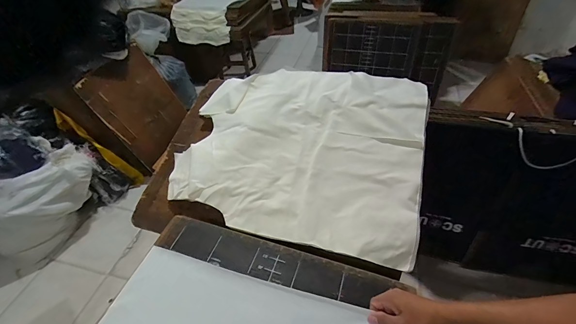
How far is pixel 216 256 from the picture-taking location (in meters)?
0.674

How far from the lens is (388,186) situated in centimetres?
78.2

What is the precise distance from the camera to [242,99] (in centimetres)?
97.7

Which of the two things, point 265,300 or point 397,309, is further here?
point 265,300

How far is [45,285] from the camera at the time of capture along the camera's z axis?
1606 mm

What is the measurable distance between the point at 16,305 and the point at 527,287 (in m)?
2.646

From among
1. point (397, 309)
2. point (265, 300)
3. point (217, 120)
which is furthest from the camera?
point (217, 120)

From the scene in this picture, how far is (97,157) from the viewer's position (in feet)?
6.176

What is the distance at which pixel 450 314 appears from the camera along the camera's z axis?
1.516 ft

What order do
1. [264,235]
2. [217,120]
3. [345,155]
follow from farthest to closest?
[217,120], [345,155], [264,235]

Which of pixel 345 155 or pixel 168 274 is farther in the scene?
pixel 345 155

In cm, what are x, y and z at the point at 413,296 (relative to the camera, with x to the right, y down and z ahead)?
(21.7, 23.3, 50.4)

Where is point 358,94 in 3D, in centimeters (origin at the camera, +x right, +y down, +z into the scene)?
(21.9, -21.0, 90.6)

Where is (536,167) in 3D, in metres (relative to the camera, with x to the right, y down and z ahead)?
(0.944, 0.021, 1.106)

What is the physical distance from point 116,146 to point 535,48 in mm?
3055

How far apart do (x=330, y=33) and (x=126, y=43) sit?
1.340m

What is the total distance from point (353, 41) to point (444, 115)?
1.150 meters

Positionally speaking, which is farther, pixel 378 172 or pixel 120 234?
pixel 120 234

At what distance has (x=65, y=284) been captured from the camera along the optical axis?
1595 millimetres

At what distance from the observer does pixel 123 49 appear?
6.000ft

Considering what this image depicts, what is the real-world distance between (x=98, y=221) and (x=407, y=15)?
2.436 metres

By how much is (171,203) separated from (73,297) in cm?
117.4

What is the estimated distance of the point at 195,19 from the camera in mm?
2431
